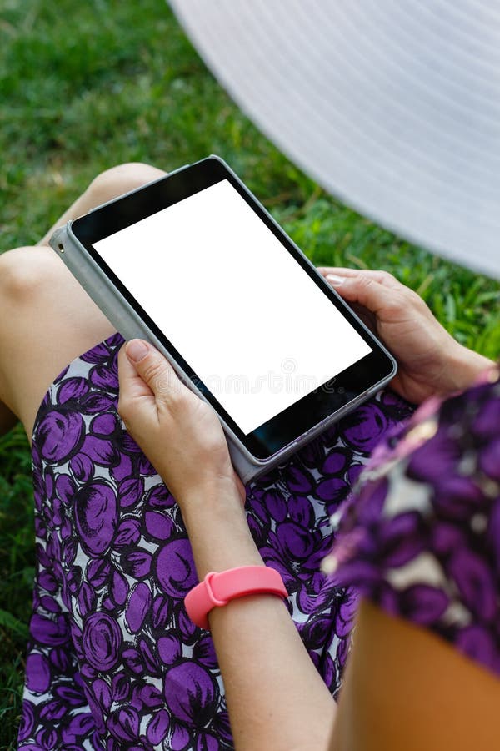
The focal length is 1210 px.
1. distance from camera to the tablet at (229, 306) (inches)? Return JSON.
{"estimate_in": 30.1}
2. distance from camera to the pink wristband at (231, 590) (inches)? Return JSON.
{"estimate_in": 25.5}
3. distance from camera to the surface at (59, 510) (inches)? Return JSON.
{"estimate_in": 28.8}
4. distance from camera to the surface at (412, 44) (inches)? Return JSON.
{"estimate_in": 17.9}
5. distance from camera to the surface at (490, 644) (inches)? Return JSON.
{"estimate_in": 18.6}
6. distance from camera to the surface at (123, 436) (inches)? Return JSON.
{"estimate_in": 29.0}
